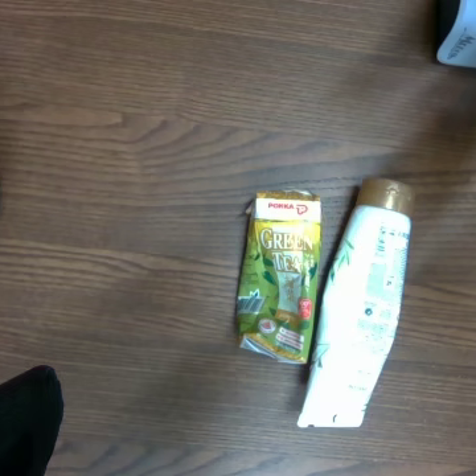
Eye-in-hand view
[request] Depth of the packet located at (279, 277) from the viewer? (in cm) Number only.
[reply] 34.0
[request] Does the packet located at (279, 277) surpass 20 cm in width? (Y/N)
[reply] N
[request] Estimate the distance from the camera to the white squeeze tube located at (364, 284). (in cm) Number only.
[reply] 35.1
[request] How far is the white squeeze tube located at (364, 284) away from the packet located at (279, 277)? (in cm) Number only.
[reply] 7.0
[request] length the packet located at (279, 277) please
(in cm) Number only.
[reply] 13.0
